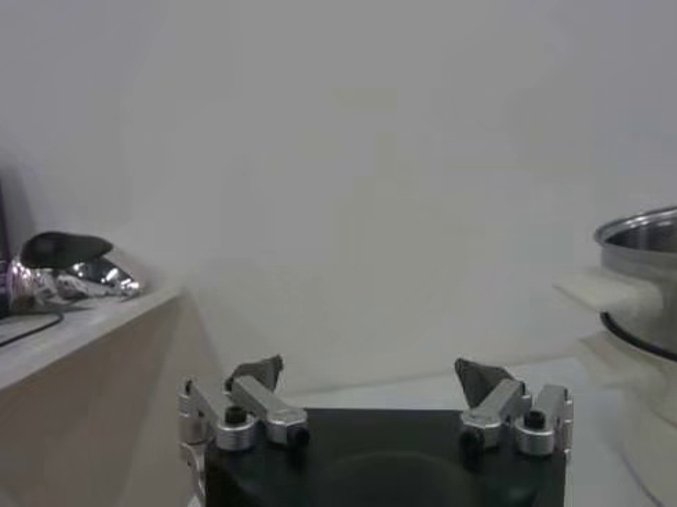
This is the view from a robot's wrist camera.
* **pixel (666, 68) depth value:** 0.607m
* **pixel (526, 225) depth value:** 0.663m
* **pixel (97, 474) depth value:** 0.847m
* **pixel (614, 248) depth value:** 0.352m
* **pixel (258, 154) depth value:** 0.712m
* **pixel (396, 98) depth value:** 0.670m
